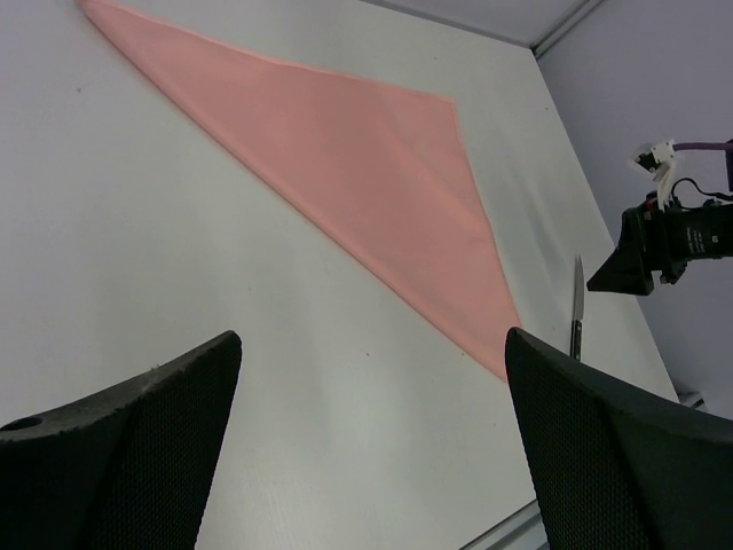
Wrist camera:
Between the spot at (52, 460) and the spot at (69, 377), which is at greater depth?
The spot at (69, 377).
Based on this photo, what's the distance between the spot at (347, 308) and the spot at (481, 152) in mm?
358 mm.
What is the direct line distance between the spot at (475, 163) and the spot at (69, 377) in mm?
556 mm.
how about the spot at (481, 152), is it farther than 300 mm from the camera
Yes.
Depth-wise, the spot at (598, 386) or the spot at (134, 108): which comes first?
The spot at (598, 386).
